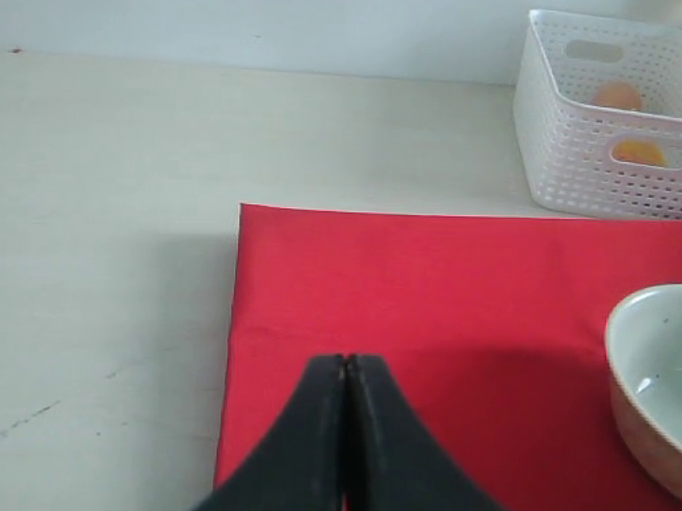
measured depth of the red cloth at (428, 286): 38.2 cm.
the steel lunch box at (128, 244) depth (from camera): Not found.
